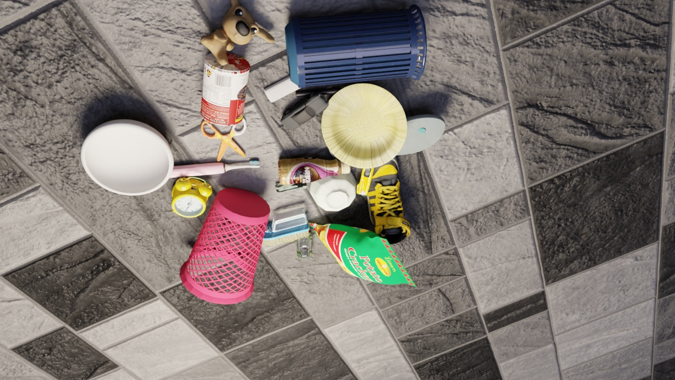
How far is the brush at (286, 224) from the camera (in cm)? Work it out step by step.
Edges: (262, 242), (310, 229)
Physical size across the line of sight ~ 12.4 cm
Size in pixels = sqrt((310 - 262)**2 + (242 - 229)**2) = 50 px
Focal length ~ 480 px
Depth = focal length * physical size / size in pixels = 480 * 12.4 / 50 = 119.0 cm
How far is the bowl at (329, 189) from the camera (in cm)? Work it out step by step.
Edges: (308, 190), (356, 190)
Physical size across the line of sight ~ 11.6 cm
Size in pixels = 356 - 308 = 48 px
Depth = focal length * physical size / size in pixels = 480 * 11.6 / 48 = 116.0 cm
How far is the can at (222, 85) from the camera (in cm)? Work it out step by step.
Edges: (227, 53), (222, 125)
Physical size across the line of sight ~ 14.4 cm
Size in pixels = sqrt((227 - 222)**2 + (125 - 53)**2) = 72 px
Depth = focal length * physical size / size in pixels = 480 * 14.4 / 72 = 96.0 cm
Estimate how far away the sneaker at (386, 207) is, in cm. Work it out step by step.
Edges: (379, 167), (394, 243)
Physical size across the line of sight ~ 19.1 cm
Size in pixels = sqrt((394 - 379)**2 + (243 - 167)**2) = 77 px
Depth = focal length * physical size / size in pixels = 480 * 19.1 / 77 = 119.1 cm
